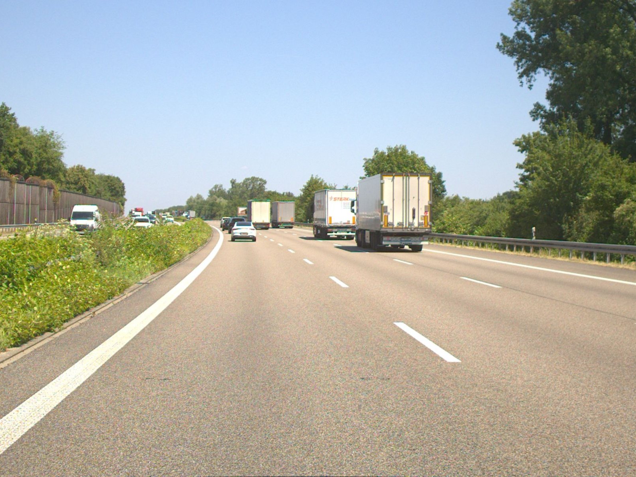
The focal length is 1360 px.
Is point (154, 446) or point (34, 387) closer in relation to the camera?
point (154, 446)

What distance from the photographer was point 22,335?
16.5 meters

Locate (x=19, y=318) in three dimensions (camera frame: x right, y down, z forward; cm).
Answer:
(-375, 101, 1704)

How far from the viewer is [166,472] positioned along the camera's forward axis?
8525 mm

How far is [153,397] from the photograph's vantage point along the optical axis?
39.5ft

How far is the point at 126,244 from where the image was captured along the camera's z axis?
38761mm

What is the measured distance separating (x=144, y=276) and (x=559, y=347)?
18751 mm

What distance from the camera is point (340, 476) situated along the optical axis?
8373mm

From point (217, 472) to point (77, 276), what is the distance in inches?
708

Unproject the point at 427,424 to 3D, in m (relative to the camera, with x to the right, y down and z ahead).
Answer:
(0.85, 1.43, 10.57)

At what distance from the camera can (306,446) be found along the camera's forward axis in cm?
959

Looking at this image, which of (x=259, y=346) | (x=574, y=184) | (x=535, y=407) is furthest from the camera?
(x=574, y=184)

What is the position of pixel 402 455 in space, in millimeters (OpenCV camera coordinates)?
(561, 1441, 9120)

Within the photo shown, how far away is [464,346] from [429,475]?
9.00 meters

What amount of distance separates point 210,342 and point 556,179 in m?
57.0

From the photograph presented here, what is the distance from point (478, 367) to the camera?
48.8 ft

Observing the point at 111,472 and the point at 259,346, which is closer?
the point at 111,472

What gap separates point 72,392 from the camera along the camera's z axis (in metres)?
12.4

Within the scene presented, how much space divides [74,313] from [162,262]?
68.8 feet

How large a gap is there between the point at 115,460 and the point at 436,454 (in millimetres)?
2134

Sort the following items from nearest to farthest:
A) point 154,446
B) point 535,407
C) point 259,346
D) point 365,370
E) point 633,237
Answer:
1. point 154,446
2. point 535,407
3. point 365,370
4. point 259,346
5. point 633,237

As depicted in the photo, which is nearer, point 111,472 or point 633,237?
point 111,472

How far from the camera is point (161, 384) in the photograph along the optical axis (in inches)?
511
